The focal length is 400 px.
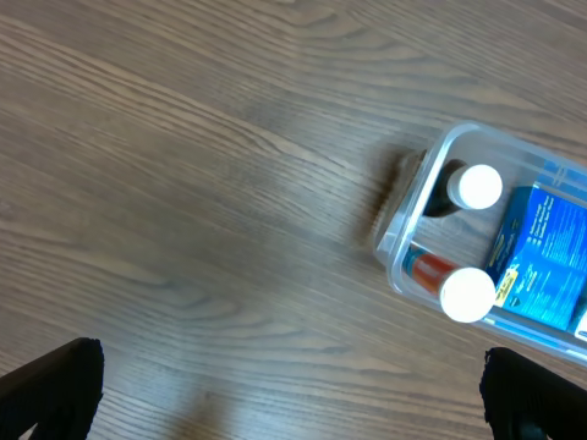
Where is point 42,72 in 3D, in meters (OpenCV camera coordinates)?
(-0.221, -0.130, 0.345)

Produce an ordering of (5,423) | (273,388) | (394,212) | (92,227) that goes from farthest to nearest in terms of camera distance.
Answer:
(273,388)
(92,227)
(394,212)
(5,423)

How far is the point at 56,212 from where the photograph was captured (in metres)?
0.36

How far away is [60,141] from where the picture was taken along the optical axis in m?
0.35

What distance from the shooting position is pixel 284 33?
14.06 inches

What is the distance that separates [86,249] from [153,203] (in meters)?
0.07

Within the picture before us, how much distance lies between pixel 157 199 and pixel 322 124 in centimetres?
16.6

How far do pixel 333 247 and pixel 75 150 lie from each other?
9.84 inches

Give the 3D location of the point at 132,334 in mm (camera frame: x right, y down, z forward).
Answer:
(-151, 107, 369)

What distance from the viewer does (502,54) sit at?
14.66 inches

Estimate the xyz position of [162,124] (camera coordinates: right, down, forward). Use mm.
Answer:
(-118, -86, 356)

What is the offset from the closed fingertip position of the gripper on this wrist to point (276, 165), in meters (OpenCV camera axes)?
(-0.014, -0.084, 0.271)

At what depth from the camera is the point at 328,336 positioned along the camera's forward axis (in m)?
0.38

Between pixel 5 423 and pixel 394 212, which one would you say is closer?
pixel 5 423

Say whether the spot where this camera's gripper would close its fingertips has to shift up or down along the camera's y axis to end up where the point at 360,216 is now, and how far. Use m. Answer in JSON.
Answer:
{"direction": "up", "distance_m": 0.037}

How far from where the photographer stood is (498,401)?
89 mm

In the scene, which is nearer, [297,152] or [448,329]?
[297,152]

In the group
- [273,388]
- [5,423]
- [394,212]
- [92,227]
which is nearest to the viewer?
[5,423]

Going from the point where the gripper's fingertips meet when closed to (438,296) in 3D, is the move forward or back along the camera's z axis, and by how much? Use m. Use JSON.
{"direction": "forward", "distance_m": 0.152}

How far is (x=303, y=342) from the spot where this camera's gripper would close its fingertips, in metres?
0.30

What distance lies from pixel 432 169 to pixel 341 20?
175 mm

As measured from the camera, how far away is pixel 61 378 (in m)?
0.08

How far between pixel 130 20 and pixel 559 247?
429 mm

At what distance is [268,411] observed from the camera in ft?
1.26

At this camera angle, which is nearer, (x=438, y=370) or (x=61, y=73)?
(x=61, y=73)

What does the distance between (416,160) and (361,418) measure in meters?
0.26

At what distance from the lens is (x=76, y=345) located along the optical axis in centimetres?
8.6
